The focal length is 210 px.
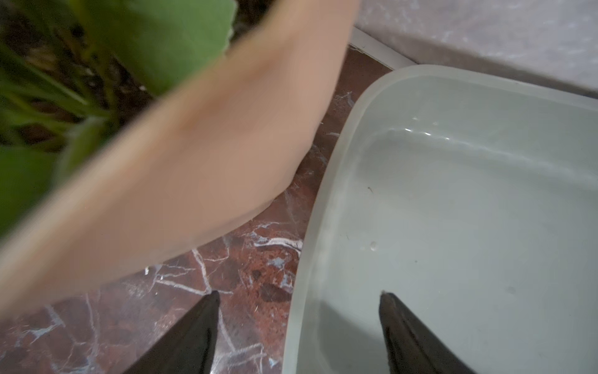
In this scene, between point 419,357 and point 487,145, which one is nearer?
point 419,357

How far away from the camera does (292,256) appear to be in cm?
19.1

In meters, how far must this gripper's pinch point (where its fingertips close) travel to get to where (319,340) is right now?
0.113

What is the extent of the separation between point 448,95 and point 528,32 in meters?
0.085

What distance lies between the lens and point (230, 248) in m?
0.194

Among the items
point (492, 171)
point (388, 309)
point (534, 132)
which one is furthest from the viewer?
point (492, 171)

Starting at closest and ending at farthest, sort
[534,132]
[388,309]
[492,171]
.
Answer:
[388,309], [534,132], [492,171]

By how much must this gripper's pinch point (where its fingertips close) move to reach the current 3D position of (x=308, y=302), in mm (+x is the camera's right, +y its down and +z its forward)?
(9, 45, 88)

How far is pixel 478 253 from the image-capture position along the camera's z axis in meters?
0.183

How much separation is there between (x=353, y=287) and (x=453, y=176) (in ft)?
0.436

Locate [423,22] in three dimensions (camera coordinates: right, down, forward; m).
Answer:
(0.123, -0.149, 0.204)

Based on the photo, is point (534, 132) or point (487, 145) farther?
point (487, 145)

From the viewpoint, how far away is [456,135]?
197 millimetres

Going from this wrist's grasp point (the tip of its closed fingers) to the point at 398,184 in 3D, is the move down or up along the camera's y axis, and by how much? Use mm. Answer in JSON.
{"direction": "up", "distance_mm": 51}

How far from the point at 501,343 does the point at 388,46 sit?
28.9 centimetres

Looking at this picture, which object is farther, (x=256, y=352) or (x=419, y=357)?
(x=256, y=352)

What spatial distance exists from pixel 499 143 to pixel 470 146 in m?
0.020

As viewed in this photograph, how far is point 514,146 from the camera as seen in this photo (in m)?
0.182

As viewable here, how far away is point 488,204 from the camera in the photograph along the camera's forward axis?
189mm

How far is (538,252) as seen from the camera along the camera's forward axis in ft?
0.594

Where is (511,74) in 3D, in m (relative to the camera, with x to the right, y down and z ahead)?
(0.197, -0.096, 0.192)

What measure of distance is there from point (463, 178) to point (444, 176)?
17 millimetres

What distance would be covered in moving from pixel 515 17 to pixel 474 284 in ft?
0.668

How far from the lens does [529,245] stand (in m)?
0.182

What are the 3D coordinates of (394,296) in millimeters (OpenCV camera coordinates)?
(40, 43, 87)

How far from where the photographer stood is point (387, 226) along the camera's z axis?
0.191 m

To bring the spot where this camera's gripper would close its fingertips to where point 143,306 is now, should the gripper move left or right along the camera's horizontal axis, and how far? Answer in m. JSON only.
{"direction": "left", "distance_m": 0.140}
